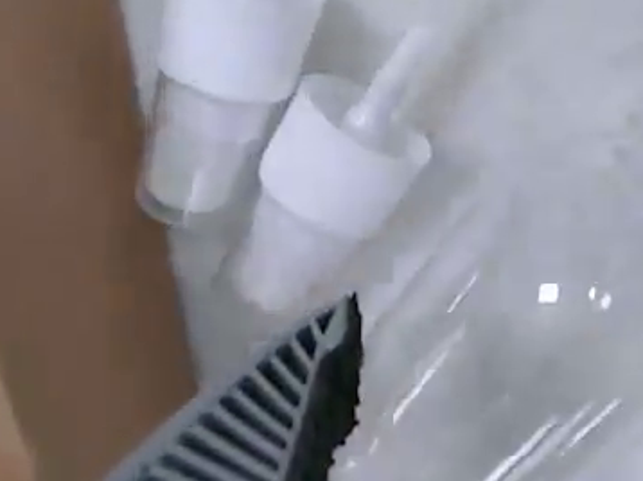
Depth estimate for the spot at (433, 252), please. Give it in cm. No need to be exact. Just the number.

17

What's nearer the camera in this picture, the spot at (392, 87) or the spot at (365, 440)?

spot at (392, 87)

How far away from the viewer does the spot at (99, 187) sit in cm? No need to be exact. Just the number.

17

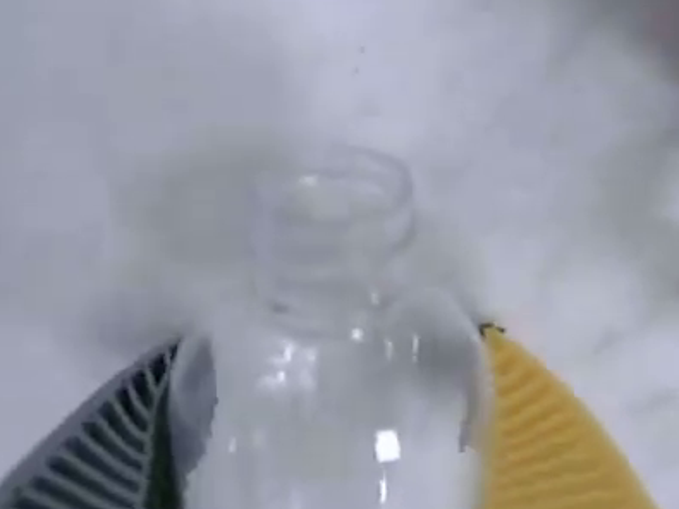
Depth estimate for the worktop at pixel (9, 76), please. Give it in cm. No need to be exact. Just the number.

10

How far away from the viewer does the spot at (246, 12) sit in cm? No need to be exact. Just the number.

10

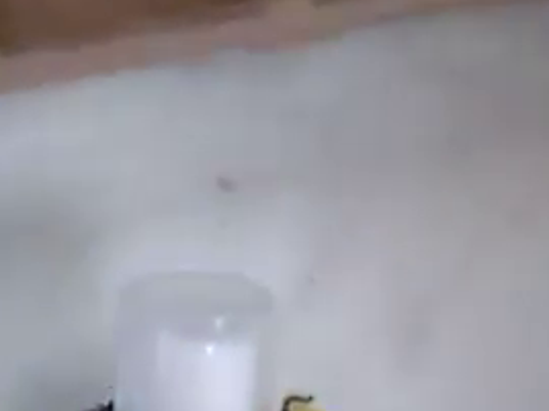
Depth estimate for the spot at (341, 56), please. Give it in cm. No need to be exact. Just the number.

15

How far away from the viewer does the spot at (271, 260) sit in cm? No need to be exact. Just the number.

15

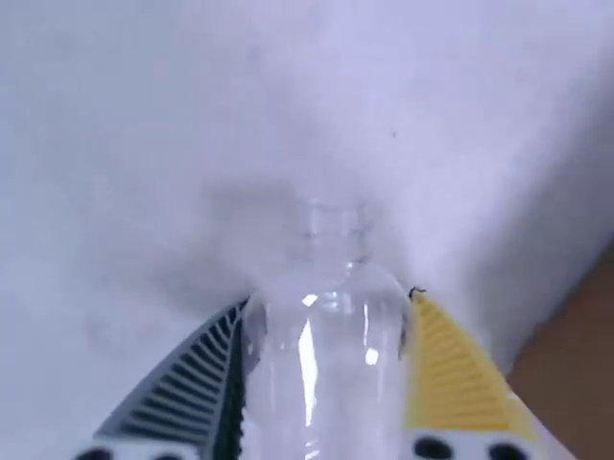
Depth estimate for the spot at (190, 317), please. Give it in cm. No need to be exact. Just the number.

12

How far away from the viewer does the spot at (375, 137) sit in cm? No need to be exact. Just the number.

11

